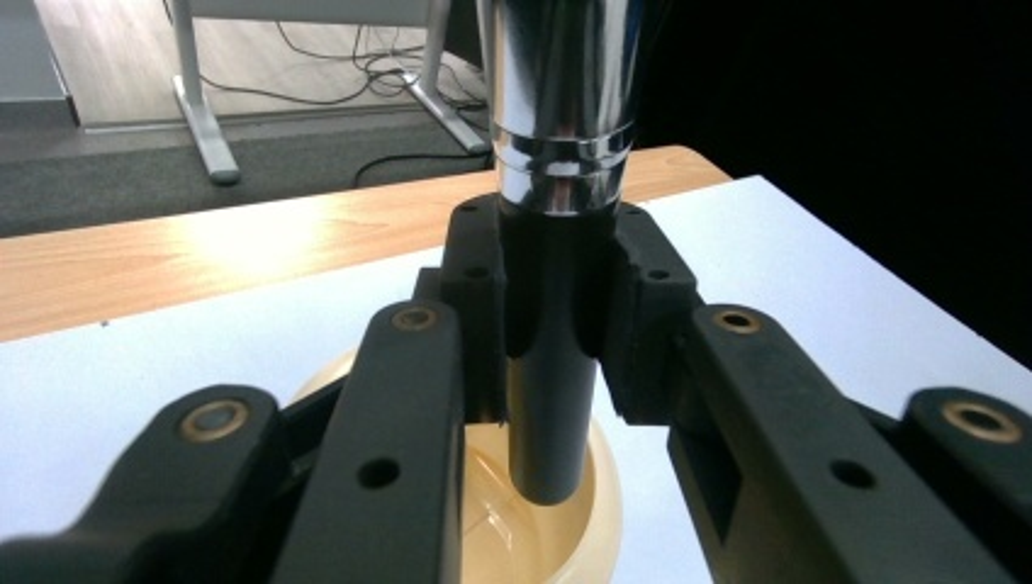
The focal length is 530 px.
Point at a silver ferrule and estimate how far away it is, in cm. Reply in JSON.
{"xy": [561, 42], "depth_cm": 7.2}
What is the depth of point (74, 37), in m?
1.58
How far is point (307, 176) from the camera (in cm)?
142.0
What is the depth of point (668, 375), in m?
0.09
